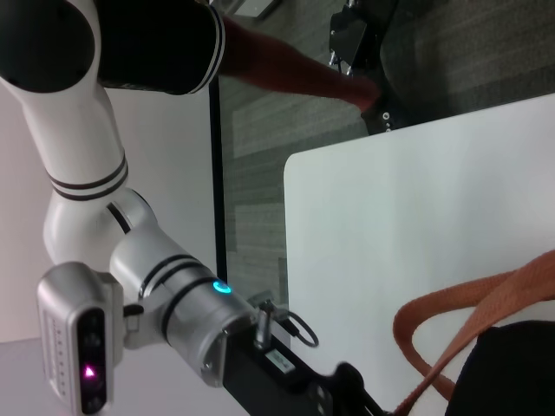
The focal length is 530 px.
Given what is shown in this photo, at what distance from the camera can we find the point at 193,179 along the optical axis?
9.579ft

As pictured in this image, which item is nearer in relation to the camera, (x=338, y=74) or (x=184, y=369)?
(x=184, y=369)

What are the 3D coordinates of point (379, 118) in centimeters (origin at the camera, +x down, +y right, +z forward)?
(-27.3, 31.7, 156.2)

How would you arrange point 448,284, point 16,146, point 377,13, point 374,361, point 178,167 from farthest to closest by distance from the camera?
point 178,167 → point 16,146 → point 377,13 → point 374,361 → point 448,284

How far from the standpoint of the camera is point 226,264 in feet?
9.87

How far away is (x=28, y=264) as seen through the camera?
2.39 meters

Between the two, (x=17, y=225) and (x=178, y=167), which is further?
(x=178, y=167)

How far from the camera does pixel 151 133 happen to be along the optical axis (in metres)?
2.79

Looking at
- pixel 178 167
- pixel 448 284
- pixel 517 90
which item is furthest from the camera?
pixel 178 167

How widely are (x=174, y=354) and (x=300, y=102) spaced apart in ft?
5.42

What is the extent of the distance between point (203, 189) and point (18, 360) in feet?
7.71

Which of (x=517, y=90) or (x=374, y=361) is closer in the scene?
(x=374, y=361)

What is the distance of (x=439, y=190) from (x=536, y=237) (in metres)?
0.10

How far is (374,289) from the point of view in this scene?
53.8 centimetres

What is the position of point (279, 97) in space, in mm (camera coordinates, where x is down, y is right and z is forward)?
(-507, 35, 2360)

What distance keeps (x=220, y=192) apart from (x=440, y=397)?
258.9 centimetres

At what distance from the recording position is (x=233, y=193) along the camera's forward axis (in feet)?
9.55

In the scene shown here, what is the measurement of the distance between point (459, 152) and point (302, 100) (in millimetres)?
1801

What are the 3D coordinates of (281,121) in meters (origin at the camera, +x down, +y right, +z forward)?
(-0.398, 0.043, 2.354)

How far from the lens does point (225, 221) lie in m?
3.00

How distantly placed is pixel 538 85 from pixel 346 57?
60.2 centimetres

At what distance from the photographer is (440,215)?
1.483 feet

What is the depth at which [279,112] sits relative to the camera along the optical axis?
7.765 ft
